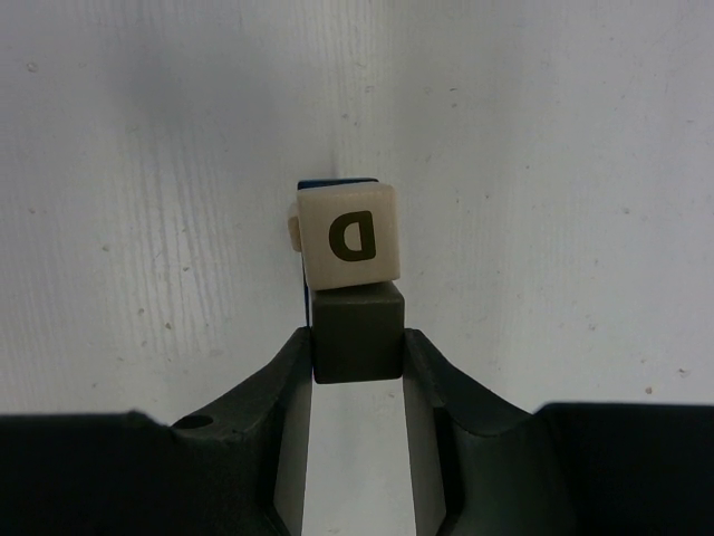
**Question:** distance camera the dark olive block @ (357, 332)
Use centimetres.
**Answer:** 13.4

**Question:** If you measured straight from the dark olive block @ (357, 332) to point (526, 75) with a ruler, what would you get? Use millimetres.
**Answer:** 183

